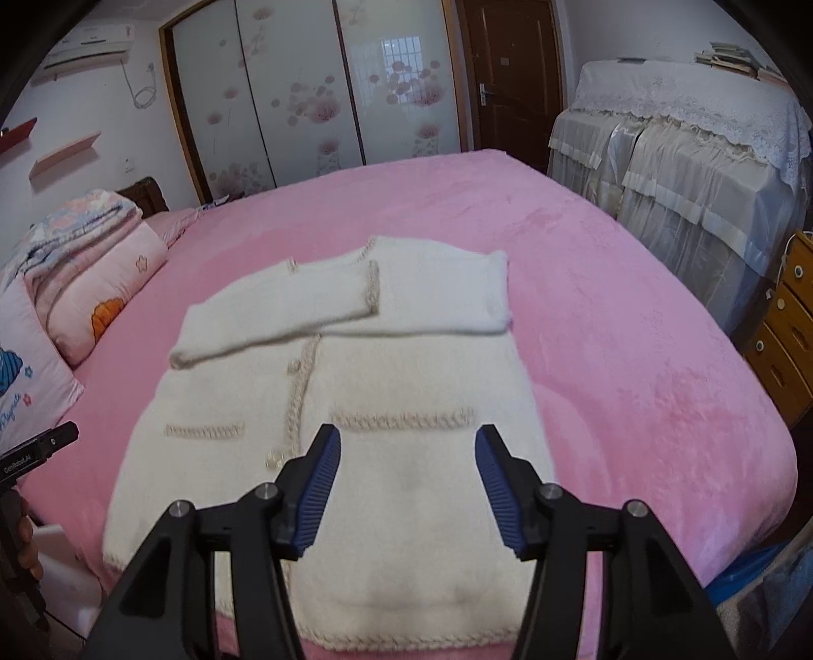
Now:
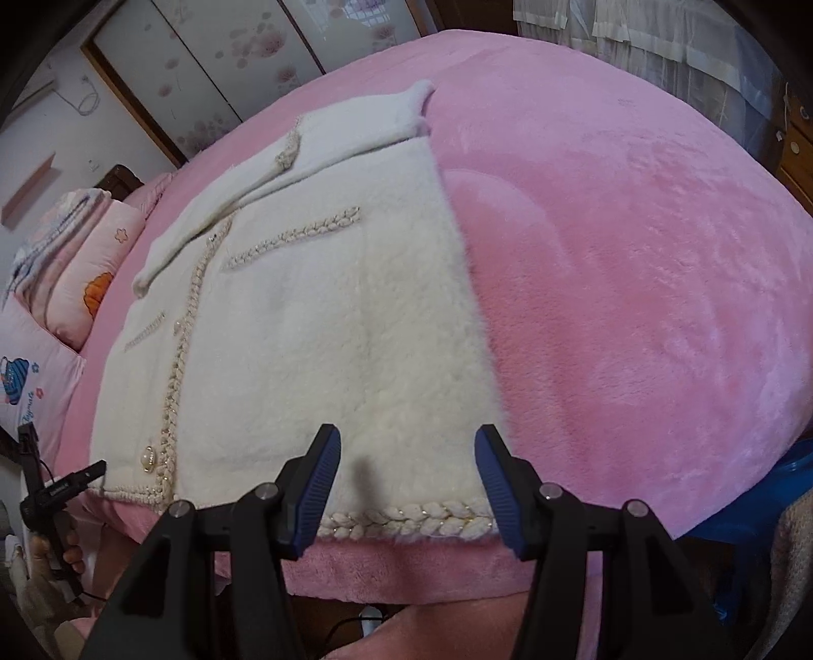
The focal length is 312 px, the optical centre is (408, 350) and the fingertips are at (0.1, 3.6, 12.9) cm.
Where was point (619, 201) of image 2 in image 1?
[645, 441]
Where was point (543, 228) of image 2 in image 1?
[598, 461]
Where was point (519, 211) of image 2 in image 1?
[583, 444]
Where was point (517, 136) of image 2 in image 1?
[584, 362]
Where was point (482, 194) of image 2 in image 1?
[563, 427]
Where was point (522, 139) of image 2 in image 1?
[588, 367]
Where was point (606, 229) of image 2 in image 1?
[634, 462]
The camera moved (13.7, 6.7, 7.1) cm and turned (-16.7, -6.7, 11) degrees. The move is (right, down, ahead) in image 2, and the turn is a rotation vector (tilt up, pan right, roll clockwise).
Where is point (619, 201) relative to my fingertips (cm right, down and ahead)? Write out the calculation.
Match in image 1: (645, 441)
Lens distortion: too large to triangulate
Depth by eye ≈ 14.7 cm
Right of the camera ≈ 13.4 cm
Down from the camera ≈ -9.4 cm
Offset = (right, down, depth) - fingertips = (13.4, -9.4, 14.7) - (0.1, 3.6, 12.9) = (13.3, -13.0, 1.8) cm
Between the fingers? no
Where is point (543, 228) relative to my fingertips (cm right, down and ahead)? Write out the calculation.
Match in image 1: (598, 461)
Lens distortion: too large to triangulate
Depth by eye ≈ 15.9 cm
Right of the camera ≈ 7.9 cm
Down from the camera ≈ -7.1 cm
Offset = (right, down, depth) - fingertips = (7.9, -7.1, 15.9) - (0.1, 3.6, 12.9) = (7.8, -10.7, 3.0) cm
Between the fingers? no
